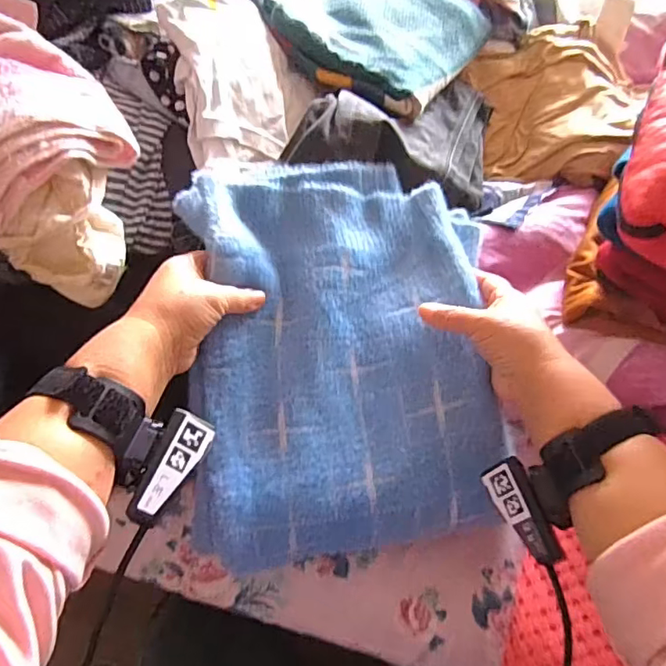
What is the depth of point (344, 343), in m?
0.410
